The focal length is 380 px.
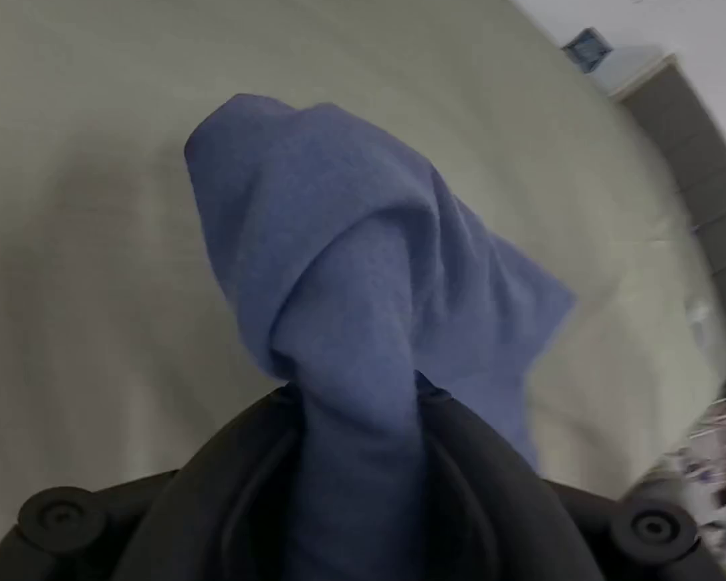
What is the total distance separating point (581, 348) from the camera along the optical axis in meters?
0.344

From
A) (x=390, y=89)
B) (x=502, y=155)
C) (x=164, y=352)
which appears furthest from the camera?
(x=502, y=155)

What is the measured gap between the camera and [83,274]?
14.1cm

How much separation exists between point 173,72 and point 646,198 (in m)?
1.040

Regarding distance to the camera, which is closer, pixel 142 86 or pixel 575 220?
pixel 142 86

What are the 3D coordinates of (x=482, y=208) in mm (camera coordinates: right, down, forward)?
(105, -70, 315)

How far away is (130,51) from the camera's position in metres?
0.173

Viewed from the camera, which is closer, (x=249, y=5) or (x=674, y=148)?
(x=249, y=5)

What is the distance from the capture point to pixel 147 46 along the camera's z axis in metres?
0.179

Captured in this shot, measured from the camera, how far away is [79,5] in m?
0.153

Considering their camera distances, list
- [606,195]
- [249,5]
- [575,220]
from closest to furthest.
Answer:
[249,5], [575,220], [606,195]

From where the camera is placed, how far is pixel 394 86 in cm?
30.4

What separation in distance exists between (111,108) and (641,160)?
4.301 ft

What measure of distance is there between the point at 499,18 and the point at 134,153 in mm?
809

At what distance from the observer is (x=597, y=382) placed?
346 millimetres

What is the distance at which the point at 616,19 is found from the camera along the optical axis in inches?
34.42

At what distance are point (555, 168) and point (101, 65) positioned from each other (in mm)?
514

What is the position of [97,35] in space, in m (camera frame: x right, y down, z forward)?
(-0.170, -0.150, 0.160)

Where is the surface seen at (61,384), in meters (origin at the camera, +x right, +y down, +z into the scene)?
(-0.124, 0.046, 0.125)

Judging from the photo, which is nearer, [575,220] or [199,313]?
[199,313]

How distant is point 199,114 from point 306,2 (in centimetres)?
19.0

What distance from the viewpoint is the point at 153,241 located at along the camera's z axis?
0.163m

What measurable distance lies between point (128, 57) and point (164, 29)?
41mm
